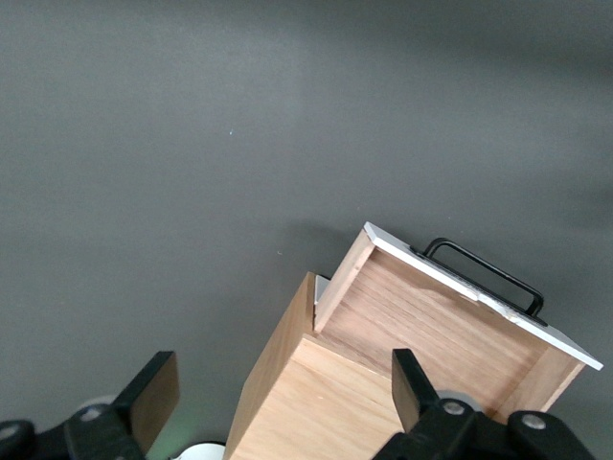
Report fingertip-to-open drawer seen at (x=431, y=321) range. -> roughly 38.2 cm
